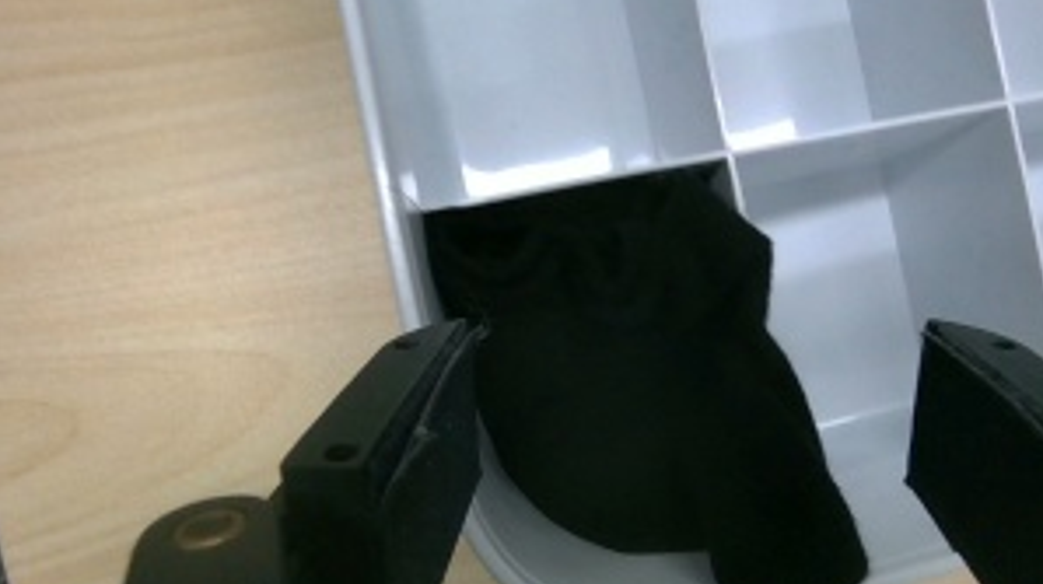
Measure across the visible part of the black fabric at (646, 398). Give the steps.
Real size ≈ 5.5 cm
Opposite edges: (496, 445), (784, 357)
Size in the image = √((784 - 496)² + (445 - 357)²) = 301 px
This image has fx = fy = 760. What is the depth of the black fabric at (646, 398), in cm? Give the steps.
Depth = focal length × real size / size in the image = 760 × 5.5 / 301 = 13.9 cm
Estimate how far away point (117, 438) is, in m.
0.178
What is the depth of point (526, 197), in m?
0.138
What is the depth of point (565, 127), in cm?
19.3
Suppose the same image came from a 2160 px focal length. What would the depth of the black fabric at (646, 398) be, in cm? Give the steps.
Depth = focal length × real size / size in the image = 2160 × 5.5 / 301 = 39.5 cm
